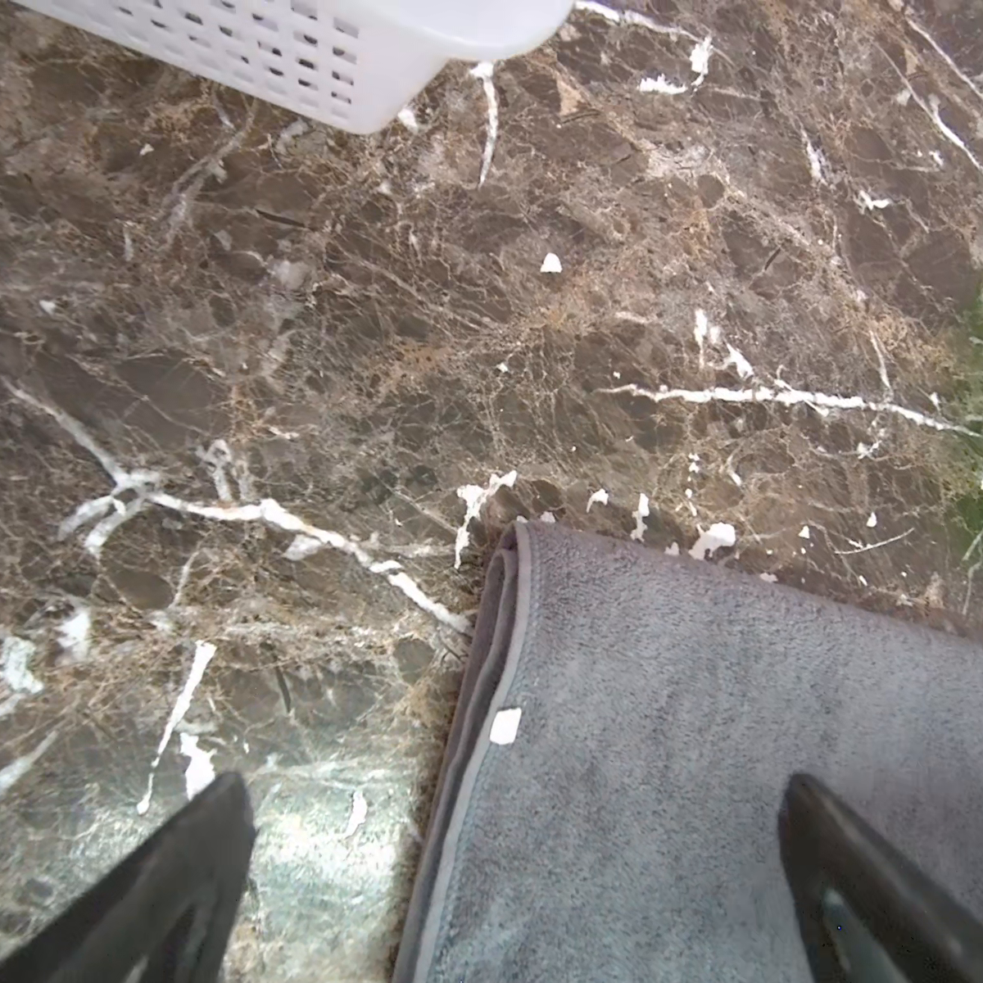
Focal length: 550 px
Measured along the approach axis, the fingertips are short of the grey towel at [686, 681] by 0.111 m.
The off-center distance of the grey towel from the gripper centerline is 0.077 m to the right.
